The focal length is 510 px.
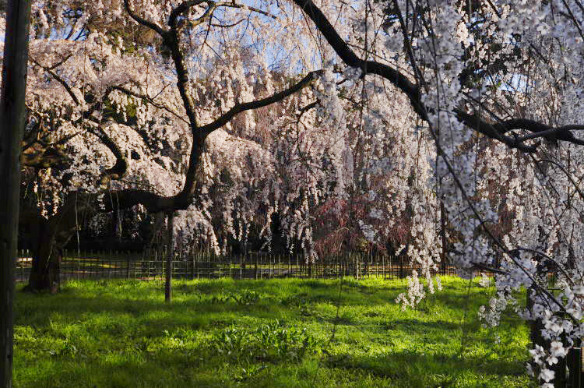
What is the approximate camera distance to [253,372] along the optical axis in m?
4.99

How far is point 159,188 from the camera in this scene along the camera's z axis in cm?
991

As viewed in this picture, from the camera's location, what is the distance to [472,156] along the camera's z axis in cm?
215

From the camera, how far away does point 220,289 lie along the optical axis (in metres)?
10.4

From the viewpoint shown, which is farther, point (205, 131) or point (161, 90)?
point (161, 90)

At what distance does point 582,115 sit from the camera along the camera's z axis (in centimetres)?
410

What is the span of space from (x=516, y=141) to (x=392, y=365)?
3.29m

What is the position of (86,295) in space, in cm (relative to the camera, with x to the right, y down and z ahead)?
(-369, 182, 912)

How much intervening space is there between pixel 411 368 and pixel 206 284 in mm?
6484

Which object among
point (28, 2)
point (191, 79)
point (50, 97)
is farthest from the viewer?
point (191, 79)

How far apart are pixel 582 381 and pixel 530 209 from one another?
1.57 meters

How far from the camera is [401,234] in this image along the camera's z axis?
14562 mm

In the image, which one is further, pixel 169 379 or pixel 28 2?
pixel 169 379

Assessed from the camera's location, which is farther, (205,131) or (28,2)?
(205,131)

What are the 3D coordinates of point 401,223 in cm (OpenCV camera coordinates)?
(300, 80, 1399)

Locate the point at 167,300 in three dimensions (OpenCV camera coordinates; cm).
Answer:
(-215, 183, 875)

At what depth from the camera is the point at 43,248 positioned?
893 cm

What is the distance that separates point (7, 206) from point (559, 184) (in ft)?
12.7

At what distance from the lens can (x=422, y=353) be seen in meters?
5.94

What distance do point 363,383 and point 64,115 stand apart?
826cm

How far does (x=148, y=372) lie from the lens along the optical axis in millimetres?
4910

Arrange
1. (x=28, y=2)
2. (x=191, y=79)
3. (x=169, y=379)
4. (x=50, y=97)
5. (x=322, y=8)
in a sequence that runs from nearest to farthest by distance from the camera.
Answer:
(x=28, y=2) < (x=169, y=379) < (x=322, y=8) < (x=50, y=97) < (x=191, y=79)

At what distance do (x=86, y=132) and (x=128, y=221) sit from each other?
1146 centimetres
